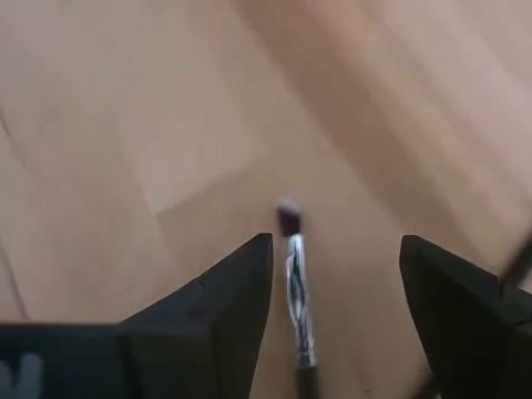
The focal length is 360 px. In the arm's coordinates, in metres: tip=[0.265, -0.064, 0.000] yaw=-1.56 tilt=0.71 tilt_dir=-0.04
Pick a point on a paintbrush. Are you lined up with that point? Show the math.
Paintbrush: at (297, 287)
Going straight down, the gripper lands at: (338, 269)
Offset right in the picture ~ -0.014 m
Offset up in the picture ~ -0.006 m
Picture right, in the arm's axes = (cos(yaw), sin(yaw)) = (cos(-1.56), sin(-1.56)) = (0.011, -1.000)
Picture up, in the arm's axes = (-sin(yaw), cos(yaw)) = (1.000, 0.011)
Move = offset right * picture right + offset up * picture up = -0.014 * (0.011, -1.000) + (-0.006) * (1.000, 0.011) = (-0.006, 0.014) m
Target = tip + move = (0.265, -0.064) + (-0.006, 0.014) = (0.259, -0.050) m
Distance to move = sqrt((-0.006)**2 + 0.014**2) = 0.015 m
Lined up (within 0.02 m)? 0.015 < 0.02, so yes
